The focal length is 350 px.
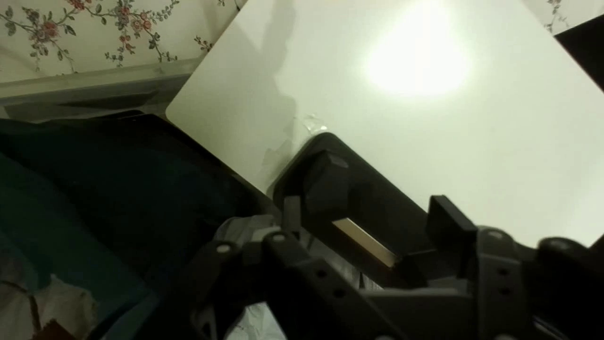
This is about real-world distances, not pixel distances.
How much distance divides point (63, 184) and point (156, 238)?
7.7 centimetres

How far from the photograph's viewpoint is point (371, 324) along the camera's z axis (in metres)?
0.07

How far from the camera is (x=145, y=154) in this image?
12.21 inches

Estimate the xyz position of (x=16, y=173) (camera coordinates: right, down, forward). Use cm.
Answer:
(-16.6, 0.1, 20.0)

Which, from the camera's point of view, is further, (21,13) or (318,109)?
(21,13)

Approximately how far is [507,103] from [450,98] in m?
0.04

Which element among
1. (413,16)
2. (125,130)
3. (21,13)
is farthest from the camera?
(21,13)

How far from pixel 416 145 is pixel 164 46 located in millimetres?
369

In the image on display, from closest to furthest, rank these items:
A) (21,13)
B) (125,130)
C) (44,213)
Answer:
1. (44,213)
2. (125,130)
3. (21,13)

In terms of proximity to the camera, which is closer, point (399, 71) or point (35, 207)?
point (35, 207)

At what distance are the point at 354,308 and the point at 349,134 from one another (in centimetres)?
16.3

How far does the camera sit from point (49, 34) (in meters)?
0.44

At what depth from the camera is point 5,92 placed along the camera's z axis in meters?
0.22

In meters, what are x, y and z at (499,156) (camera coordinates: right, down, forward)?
(0.136, -0.011, 0.241)

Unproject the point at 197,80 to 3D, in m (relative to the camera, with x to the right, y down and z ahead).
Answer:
(-0.068, -0.059, 0.221)

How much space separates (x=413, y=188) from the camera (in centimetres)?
24.3

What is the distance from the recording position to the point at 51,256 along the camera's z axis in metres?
0.16

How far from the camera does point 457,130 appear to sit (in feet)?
0.77

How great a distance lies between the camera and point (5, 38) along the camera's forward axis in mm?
440

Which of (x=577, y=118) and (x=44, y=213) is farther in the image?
(x=577, y=118)

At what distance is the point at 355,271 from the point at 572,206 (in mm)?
166

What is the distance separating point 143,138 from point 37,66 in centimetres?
24.5

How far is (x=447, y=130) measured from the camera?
0.23 m
